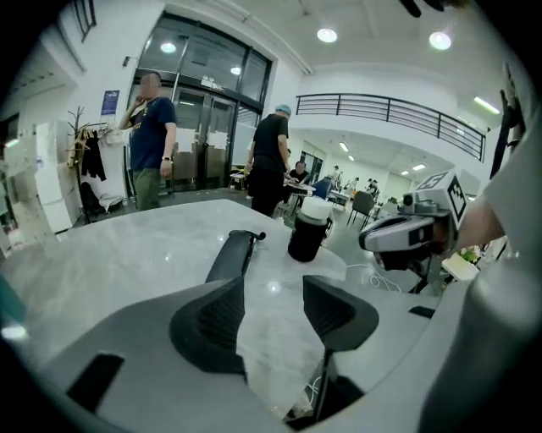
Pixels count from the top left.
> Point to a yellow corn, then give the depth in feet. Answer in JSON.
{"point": null, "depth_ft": null}
> i need the depth for pixel 273,272
Give it in feet. Answer in JSON.
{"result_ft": 0.9}
